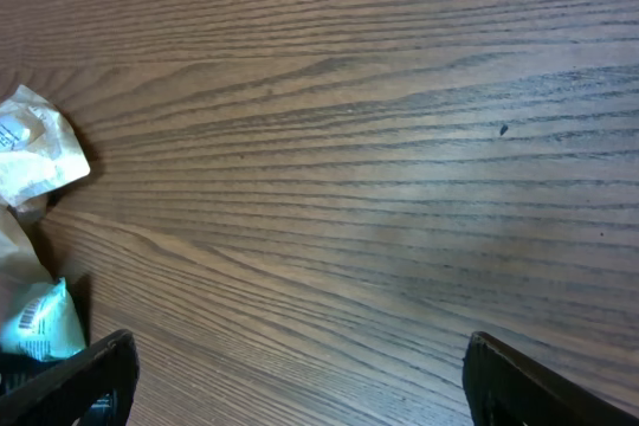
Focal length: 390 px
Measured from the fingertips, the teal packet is 30 cm away.
